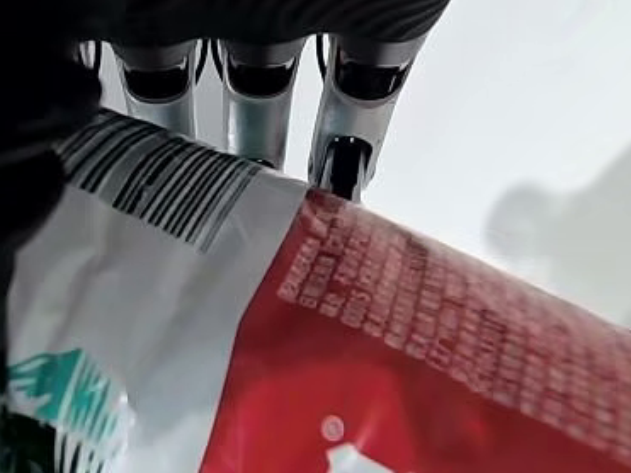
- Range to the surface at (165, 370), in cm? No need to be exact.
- 7 cm.
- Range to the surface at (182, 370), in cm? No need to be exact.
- 7 cm.
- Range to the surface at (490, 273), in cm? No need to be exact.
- 10 cm.
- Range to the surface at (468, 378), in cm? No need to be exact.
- 8 cm.
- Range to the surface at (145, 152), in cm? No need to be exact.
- 9 cm.
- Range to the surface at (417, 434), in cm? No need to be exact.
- 8 cm.
